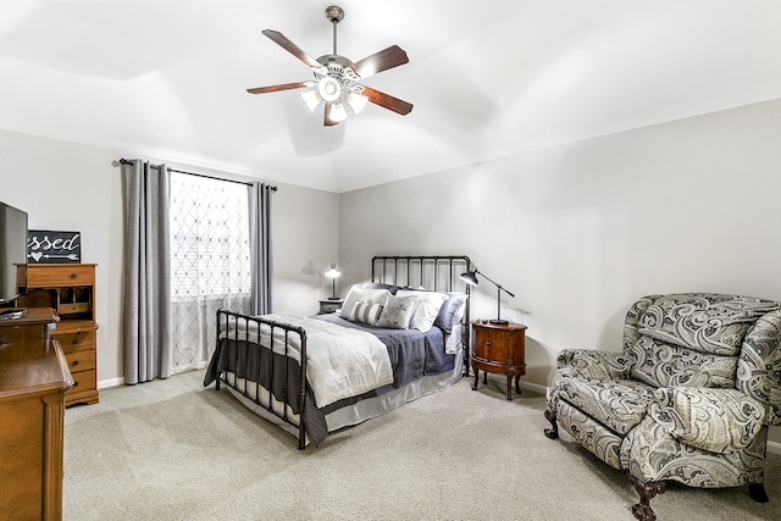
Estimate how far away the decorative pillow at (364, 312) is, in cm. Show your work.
Edges: (351, 310), (380, 316)
Actual size ≈ 32.6 cm
Size in pixels = √((380 − 351)² + (316 − 310)²) = 30 px
Focal length ≈ 360 px
Distance from the camera = focal length × actual size ÷ size in pixels = 360 × 32.6 ÷ 30 = 391.2 cm
